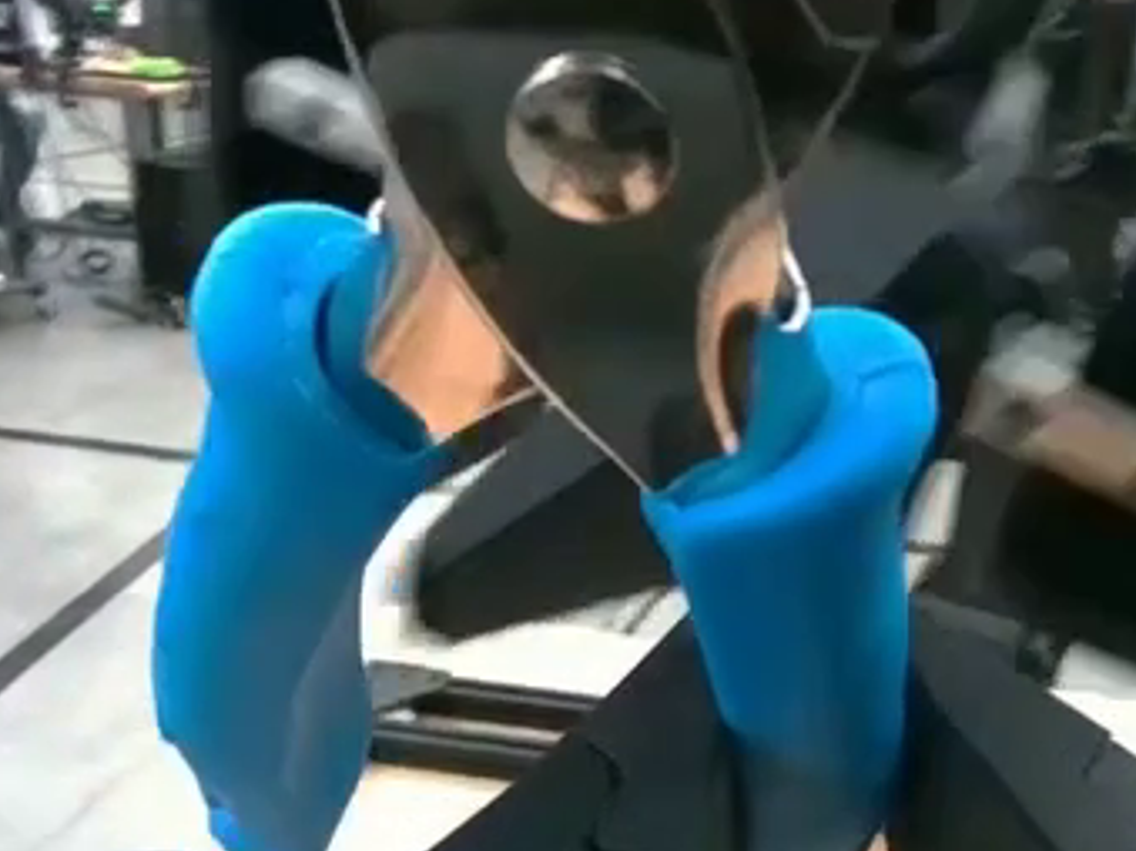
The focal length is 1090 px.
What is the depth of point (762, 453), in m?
0.07
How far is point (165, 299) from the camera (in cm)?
398.0
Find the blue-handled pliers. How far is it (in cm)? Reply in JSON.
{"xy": [571, 273], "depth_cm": 6.1}
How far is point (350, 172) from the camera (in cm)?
17.7
